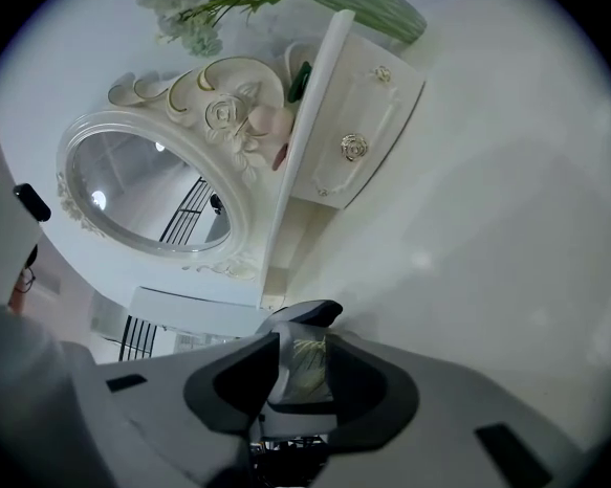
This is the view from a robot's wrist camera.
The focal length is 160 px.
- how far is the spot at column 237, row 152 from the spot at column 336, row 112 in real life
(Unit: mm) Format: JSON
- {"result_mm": 201}
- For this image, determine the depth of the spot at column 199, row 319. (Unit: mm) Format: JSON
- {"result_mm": 998}
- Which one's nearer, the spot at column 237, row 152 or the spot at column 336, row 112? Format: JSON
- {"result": "spot at column 336, row 112"}
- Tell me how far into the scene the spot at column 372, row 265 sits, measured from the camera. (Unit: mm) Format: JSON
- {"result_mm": 144}
